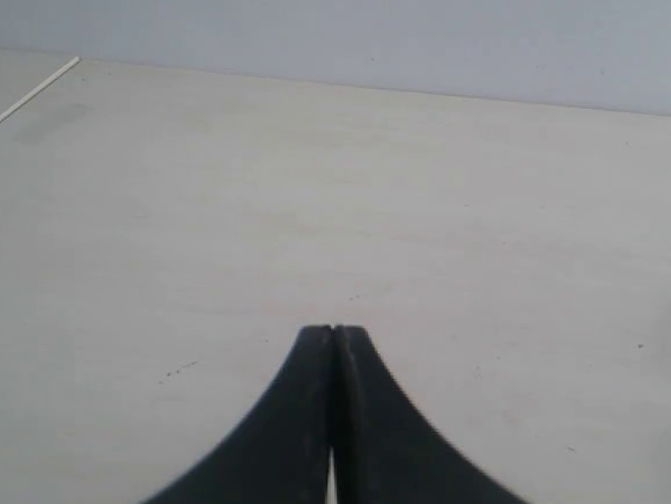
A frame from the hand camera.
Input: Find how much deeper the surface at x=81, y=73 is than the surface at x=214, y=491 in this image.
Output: 0.58 m farther.
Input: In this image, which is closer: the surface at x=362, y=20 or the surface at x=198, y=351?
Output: Closer: the surface at x=198, y=351
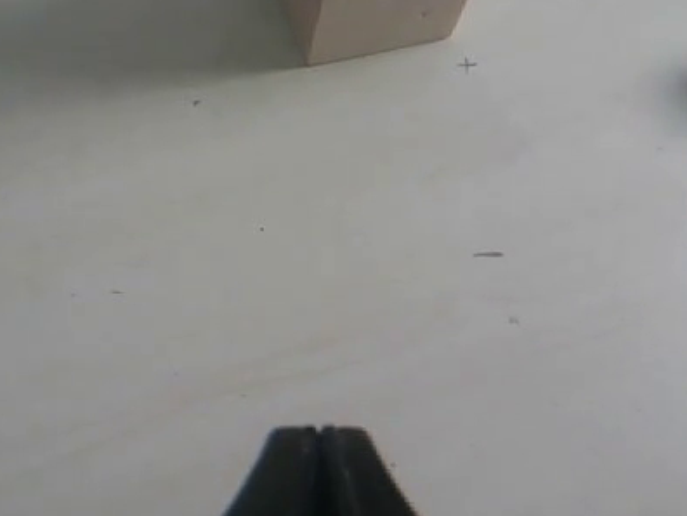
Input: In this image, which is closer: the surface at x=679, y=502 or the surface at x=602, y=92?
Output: Closer: the surface at x=679, y=502
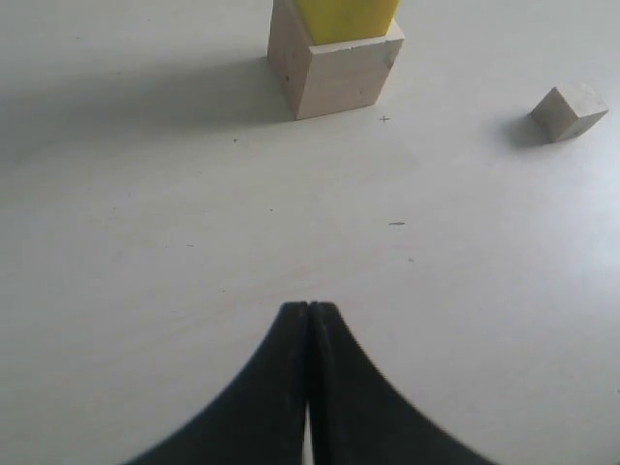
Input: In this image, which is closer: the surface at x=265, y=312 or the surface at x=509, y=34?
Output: Closer: the surface at x=265, y=312
